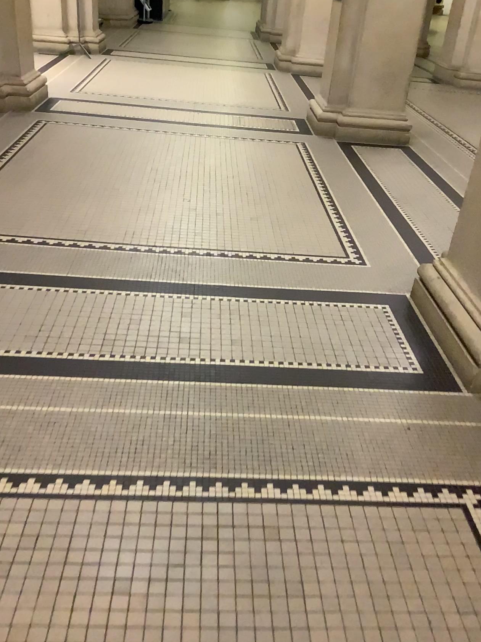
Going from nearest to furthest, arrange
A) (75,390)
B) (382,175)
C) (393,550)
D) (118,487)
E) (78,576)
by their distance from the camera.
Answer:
(78,576), (393,550), (118,487), (75,390), (382,175)

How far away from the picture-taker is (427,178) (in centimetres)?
488

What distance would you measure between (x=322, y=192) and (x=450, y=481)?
2.85 metres

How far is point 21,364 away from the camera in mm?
2318

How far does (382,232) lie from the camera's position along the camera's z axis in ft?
12.6

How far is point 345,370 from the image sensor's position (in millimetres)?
2477

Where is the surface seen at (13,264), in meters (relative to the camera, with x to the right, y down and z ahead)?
(-1.14, -0.28, 3.06)

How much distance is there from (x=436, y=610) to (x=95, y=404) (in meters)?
1.26

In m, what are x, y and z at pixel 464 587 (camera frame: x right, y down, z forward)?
(0.60, 0.72, 1.62)

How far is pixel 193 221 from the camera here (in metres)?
3.74

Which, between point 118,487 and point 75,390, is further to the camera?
point 75,390

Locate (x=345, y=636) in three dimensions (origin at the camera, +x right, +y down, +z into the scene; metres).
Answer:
(0.25, 0.77, 1.47)

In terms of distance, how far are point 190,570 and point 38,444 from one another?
68cm

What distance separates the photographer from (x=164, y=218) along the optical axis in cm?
374

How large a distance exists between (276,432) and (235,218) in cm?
203

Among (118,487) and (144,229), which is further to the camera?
(144,229)

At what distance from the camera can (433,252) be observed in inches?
147

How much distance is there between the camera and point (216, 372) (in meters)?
2.37

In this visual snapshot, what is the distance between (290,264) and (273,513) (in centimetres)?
177

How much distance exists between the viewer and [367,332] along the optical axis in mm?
2752

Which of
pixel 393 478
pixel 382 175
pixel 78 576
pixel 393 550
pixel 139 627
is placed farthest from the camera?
pixel 382 175

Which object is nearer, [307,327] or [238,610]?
[238,610]

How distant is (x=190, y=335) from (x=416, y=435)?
101 cm
